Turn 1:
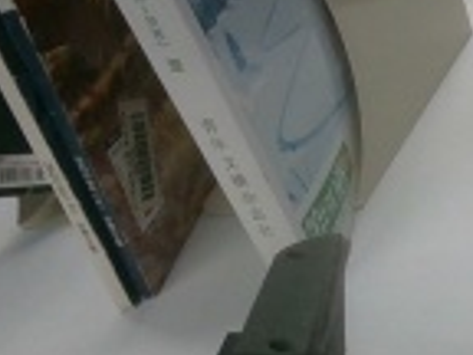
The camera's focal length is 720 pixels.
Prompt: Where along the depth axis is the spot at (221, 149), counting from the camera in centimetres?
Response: About 21.0 centimetres from the camera.

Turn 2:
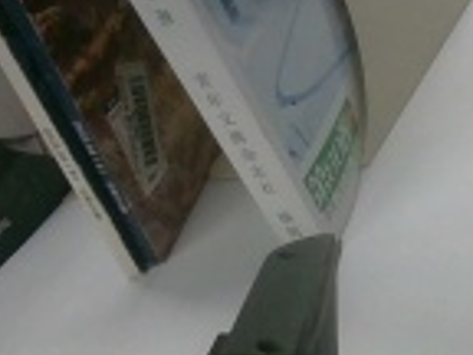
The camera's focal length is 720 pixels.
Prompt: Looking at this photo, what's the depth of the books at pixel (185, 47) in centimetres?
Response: Its depth is about 19.7 centimetres.

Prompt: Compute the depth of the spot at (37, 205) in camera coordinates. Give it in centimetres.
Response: The spot at (37, 205) sits about 36.3 centimetres away.

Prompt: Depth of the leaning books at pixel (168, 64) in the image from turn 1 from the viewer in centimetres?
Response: That's 19.8 centimetres.

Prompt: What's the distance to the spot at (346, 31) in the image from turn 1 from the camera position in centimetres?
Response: Its depth is about 25.8 centimetres.

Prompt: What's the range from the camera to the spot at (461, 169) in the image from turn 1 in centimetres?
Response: About 25.6 centimetres from the camera.

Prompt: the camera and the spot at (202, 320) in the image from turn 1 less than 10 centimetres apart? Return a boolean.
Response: false

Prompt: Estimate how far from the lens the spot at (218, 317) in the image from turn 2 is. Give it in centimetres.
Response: About 23.6 centimetres from the camera.

